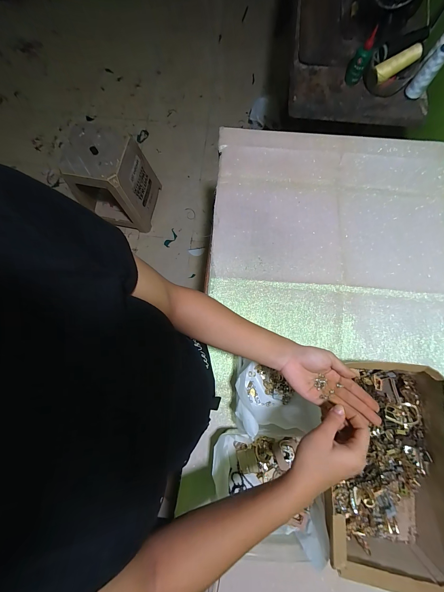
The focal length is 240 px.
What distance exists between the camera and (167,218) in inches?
56.96

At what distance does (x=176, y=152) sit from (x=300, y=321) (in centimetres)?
151.3

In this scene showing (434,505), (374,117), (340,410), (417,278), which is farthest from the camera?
(374,117)

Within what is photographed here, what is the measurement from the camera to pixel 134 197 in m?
1.211

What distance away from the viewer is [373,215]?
61.3 centimetres

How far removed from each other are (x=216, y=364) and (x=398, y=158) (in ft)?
2.394

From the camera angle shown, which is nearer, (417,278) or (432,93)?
(417,278)

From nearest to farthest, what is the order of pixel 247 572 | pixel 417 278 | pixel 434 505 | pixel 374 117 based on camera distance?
pixel 434 505 < pixel 247 572 < pixel 417 278 < pixel 374 117

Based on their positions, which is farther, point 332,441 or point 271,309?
point 271,309

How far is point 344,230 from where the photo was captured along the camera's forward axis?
61.2 cm

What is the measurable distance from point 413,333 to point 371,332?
93 mm

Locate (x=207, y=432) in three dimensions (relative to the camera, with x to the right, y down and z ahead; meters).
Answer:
(-0.032, 0.292, 0.512)

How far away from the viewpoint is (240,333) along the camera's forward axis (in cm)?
37.4

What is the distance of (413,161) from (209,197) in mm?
1017

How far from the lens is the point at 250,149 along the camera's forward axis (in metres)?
0.660

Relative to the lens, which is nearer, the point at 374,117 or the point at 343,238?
the point at 343,238

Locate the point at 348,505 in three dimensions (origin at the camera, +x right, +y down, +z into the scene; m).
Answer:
(0.241, 0.397, 0.452)

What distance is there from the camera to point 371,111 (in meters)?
0.698

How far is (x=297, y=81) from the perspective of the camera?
0.741 metres

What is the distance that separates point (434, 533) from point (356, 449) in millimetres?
370

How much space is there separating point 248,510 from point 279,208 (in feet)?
1.978

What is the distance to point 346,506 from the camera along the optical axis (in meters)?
0.452

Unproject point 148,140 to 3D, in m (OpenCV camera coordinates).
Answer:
(-0.502, -1.060, 1.620)
